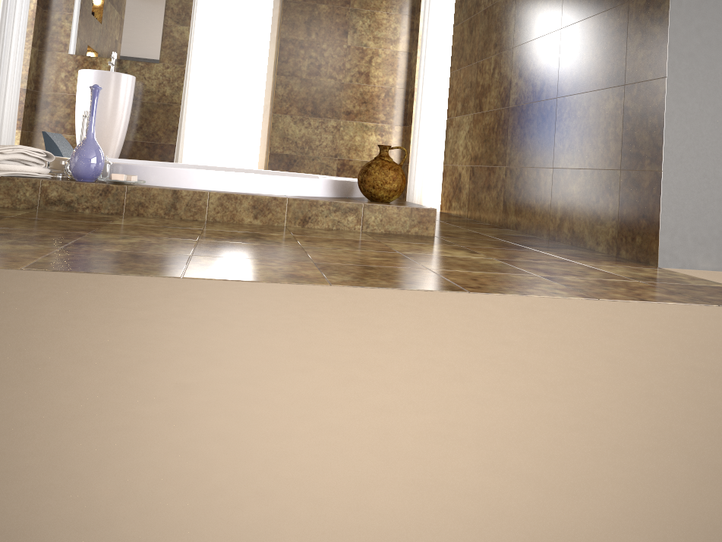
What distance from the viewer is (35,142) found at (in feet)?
18.1

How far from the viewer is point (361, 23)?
5.86 metres

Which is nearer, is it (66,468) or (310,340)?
(66,468)

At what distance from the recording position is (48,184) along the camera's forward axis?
2.63 meters

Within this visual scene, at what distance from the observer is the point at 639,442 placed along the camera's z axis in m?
0.78

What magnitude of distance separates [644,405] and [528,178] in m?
2.80

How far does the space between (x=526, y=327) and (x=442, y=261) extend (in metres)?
0.85

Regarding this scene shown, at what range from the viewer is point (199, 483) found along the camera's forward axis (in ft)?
1.96

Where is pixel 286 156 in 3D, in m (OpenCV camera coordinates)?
(-0.68, -1.03, 5.94)

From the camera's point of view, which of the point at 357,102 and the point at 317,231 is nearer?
the point at 317,231

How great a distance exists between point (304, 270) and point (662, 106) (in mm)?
1600

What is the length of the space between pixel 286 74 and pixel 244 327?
5084mm

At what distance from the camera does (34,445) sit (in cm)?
63

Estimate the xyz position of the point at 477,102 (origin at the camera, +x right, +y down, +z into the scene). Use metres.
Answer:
(0.79, -1.11, 4.30)

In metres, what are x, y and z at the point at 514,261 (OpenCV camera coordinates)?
(0.52, -0.04, 2.30)

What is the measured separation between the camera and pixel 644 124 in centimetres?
255

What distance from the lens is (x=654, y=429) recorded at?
82cm

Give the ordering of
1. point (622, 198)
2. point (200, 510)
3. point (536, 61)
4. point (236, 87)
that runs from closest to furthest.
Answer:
point (200, 510) < point (622, 198) < point (536, 61) < point (236, 87)

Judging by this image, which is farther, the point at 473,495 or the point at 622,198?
the point at 622,198

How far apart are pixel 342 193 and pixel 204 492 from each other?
108 inches

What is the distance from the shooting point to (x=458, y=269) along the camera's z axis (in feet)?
6.49

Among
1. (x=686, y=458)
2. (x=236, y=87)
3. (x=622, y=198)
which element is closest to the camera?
(x=686, y=458)

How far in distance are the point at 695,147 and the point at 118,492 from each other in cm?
248
